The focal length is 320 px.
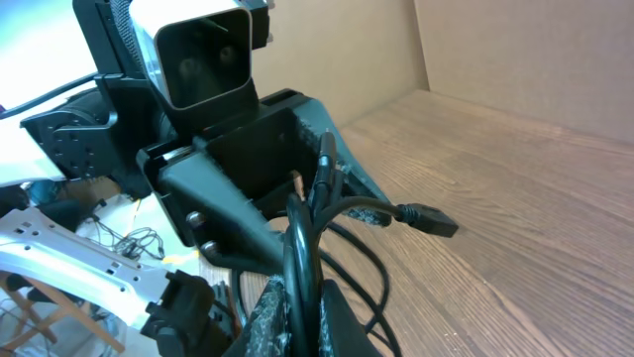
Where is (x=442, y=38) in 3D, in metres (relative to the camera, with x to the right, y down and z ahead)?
(0.348, -0.376, 0.869)

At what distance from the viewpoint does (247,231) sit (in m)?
0.13

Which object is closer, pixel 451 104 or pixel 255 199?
pixel 255 199

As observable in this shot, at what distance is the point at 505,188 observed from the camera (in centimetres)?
57.3

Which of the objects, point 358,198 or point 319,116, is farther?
point 319,116

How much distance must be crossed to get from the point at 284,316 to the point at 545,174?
0.65m

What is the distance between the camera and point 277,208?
199 millimetres

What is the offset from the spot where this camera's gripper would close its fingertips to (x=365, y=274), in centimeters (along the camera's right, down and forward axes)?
(8.4, 12.6, 43.7)

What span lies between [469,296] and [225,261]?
39.5 cm

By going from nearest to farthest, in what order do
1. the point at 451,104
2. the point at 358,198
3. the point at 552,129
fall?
1. the point at 358,198
2. the point at 552,129
3. the point at 451,104

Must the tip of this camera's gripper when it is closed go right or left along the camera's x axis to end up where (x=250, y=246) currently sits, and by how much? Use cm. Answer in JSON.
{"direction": "left", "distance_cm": 2.8}

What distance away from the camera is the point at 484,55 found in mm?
758

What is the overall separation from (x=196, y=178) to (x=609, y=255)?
52.4cm

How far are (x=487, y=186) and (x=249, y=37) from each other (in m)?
0.57

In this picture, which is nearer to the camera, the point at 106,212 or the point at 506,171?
the point at 506,171

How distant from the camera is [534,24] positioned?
2.016 ft

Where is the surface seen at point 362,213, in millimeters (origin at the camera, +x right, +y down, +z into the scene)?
(23, 18, 156)

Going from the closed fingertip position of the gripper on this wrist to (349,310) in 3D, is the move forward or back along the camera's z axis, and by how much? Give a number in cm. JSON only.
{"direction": "back", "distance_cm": 2.1}

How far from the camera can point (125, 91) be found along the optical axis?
8.90 inches

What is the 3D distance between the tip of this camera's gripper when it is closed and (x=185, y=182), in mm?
80

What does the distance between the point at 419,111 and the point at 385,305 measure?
2.081ft

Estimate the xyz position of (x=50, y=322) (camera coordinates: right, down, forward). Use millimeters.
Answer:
(-1508, 833, 1818)

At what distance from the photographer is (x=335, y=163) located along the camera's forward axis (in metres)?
0.14

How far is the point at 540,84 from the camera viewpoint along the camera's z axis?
0.66 meters

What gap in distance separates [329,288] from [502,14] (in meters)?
0.79

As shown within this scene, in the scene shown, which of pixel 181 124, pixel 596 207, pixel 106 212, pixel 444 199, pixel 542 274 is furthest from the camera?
pixel 106 212

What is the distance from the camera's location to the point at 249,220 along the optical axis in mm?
133
